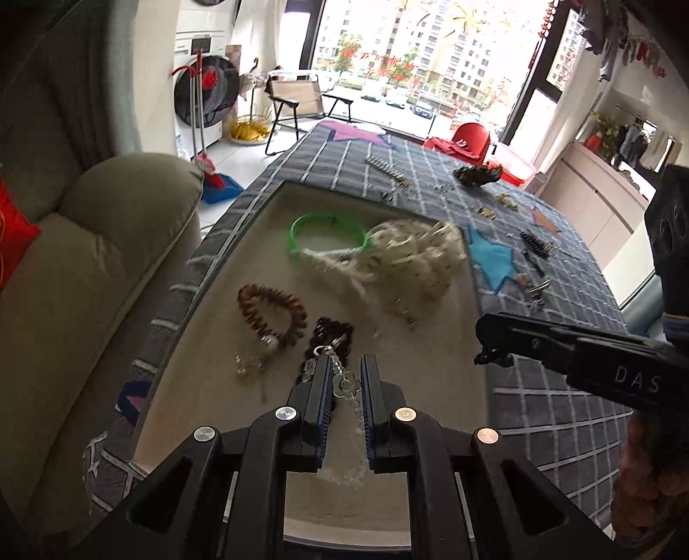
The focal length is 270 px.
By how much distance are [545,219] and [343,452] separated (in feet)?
2.188

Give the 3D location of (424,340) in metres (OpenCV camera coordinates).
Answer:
(0.063, 0.037, 0.211)

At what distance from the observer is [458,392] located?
0.188 m

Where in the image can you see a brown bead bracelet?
[271,312]

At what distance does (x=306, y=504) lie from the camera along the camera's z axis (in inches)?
4.80

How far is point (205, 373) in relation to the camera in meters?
0.156

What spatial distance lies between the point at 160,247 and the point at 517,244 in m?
0.602

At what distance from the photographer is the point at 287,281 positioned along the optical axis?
0.712 ft

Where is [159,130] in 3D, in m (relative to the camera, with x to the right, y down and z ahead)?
(-0.711, -0.621, 0.671)

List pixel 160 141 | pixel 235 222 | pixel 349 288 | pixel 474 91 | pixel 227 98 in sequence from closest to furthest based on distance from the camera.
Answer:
pixel 349 288
pixel 235 222
pixel 160 141
pixel 227 98
pixel 474 91

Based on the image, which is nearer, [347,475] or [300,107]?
[347,475]

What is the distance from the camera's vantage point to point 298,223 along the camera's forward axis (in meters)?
0.254

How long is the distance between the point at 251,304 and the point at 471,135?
6.511 ft

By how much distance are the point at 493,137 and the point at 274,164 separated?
225.4 centimetres

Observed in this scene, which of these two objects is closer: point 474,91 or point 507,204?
point 507,204

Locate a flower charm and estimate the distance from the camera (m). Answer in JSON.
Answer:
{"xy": [345, 387], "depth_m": 0.128}

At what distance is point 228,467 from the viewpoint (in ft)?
0.203

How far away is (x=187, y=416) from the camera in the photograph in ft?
0.444

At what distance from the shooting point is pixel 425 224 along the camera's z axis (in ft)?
0.904
